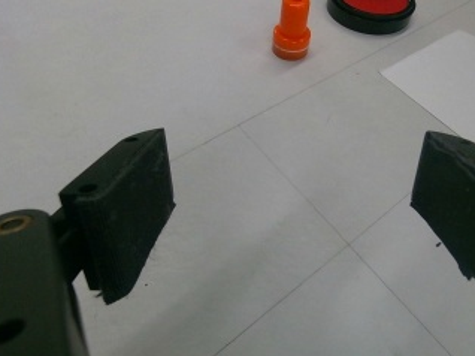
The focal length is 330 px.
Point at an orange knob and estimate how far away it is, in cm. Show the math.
Location: (292, 33)
Edge pixels: (274, 29), (309, 29)
Apparent size = 309 - 274 = 35 px
Real size ≈ 2.4 cm
Depth = focal length * real size / apparent size = 330 * 2.4 / 35 = 22.6 cm
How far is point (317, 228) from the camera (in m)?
0.158
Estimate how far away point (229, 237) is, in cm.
15.2
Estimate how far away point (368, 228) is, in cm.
16.0
